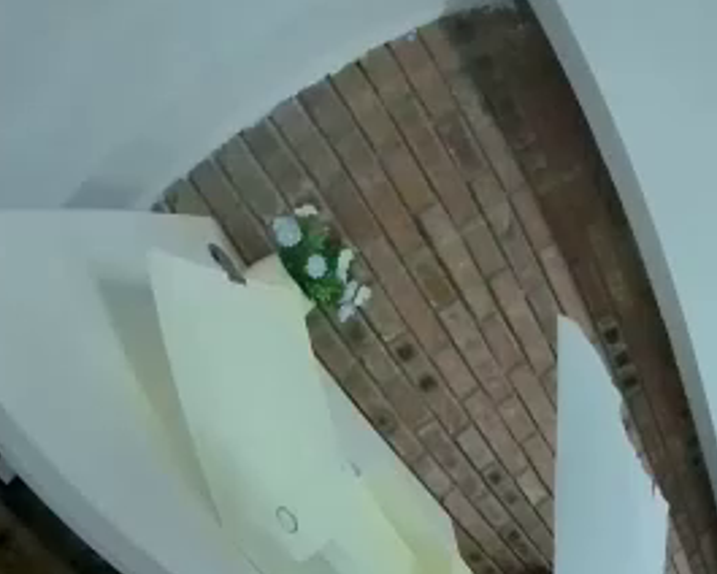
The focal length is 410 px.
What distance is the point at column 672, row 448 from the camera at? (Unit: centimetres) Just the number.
79.6
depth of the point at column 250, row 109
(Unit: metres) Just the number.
0.785
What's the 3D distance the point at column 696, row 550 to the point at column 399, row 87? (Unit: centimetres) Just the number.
155.1
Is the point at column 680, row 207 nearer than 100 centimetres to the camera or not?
yes
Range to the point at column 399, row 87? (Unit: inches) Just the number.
31.1
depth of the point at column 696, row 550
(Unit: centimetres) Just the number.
81.0
